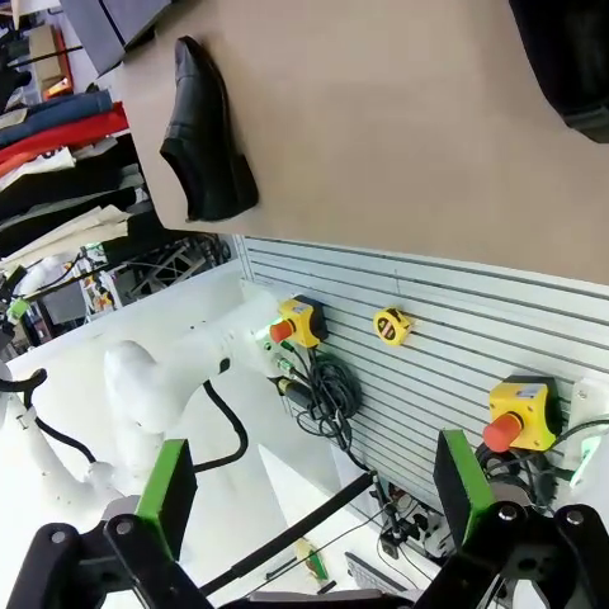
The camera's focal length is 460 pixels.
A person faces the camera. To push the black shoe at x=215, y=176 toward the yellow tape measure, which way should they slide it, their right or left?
Left.

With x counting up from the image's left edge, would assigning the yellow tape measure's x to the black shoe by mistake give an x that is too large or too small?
Too large.

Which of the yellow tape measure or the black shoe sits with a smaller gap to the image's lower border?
The yellow tape measure.

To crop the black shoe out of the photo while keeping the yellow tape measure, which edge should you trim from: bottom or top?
Top.

